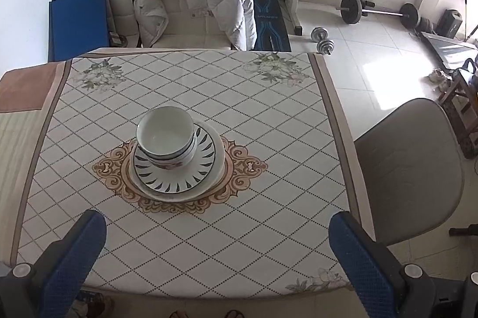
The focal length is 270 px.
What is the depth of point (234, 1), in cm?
114.7
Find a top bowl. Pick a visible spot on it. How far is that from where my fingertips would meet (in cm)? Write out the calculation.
Where the fingertips would meet: at (218, 209), depth ≈ 12.9 cm
Top bowl: at (166, 129), depth ≈ 53.7 cm
Forward = object depth - fingertip depth = 53.7 - 12.9 = 40.8 cm
Right of the fingertips ≈ -10.1 cm
Down from the fingertips ≈ -4.9 cm
Distance = √(forward² + right² + down²) = √(40.8² + (-10.1)² + (-4.9)²) = 42.3 cm
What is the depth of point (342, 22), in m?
2.189
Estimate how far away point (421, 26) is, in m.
2.102
